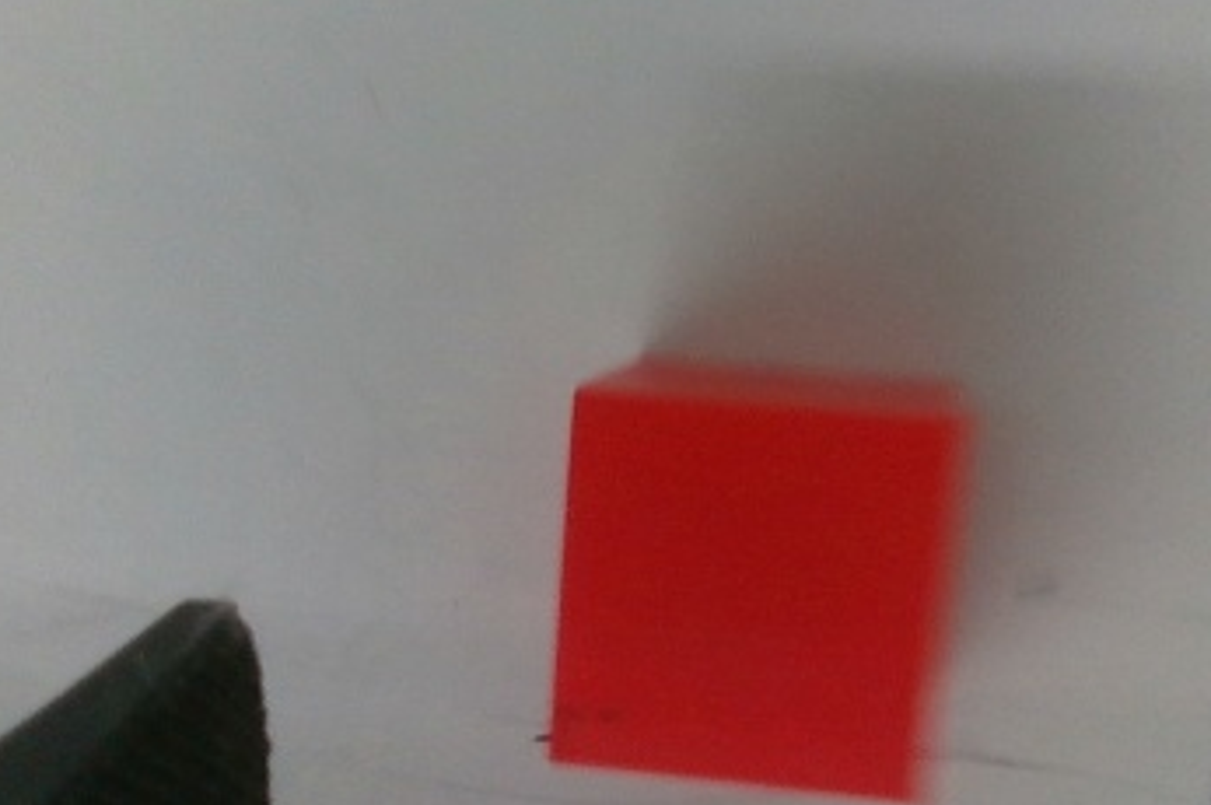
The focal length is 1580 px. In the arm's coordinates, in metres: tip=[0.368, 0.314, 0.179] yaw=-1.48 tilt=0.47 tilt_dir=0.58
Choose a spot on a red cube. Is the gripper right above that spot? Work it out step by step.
Red cube: at (768, 481)
Going straight down, the gripper lands at: (859, 589)
Offset right in the picture ≈ -0.012 m
Offset up in the picture ≈ 0.013 m
Picture right, in the arm's axes = (cos(yaw), sin(yaw)) = (cos(-1.48), sin(-1.48)) = (0.091, -0.996)
Picture up, in the arm's axes = (-sin(yaw), cos(yaw)) = (0.996, 0.091)
Move = offset right * picture right + offset up * picture up = -0.012 * (0.091, -0.996) + 0.013 * (0.996, 0.091) = (0.012, 0.013) m
New position = tip + move = (0.368, 0.314) + (0.012, 0.013) = (0.380, 0.327) m
Distance to move = sqrt(0.012^2 + 0.013^2) = 0.018 m
Lined up (within 0.02 m)? 0.018 < 0.02, so yes
